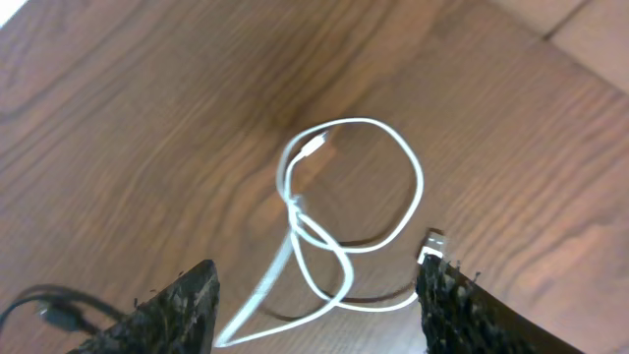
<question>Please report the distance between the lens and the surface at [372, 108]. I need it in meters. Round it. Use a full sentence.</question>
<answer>Seen from the camera, the surface at [372, 108] lies at a depth of 0.27 meters.</answer>
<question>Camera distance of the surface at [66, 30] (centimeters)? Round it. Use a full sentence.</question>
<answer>The depth of the surface at [66, 30] is 33 centimeters.</answer>
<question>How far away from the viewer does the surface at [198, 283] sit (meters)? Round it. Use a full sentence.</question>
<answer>Along the camera's viewing axis, the surface at [198, 283] is 0.08 meters out.</answer>
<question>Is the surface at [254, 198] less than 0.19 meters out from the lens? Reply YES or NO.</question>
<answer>NO</answer>
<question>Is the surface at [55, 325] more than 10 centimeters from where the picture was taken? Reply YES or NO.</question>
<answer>YES</answer>
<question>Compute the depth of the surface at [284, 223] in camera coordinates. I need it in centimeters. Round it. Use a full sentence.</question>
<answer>In camera coordinates, the surface at [284, 223] has a depth of 26 centimeters.</answer>
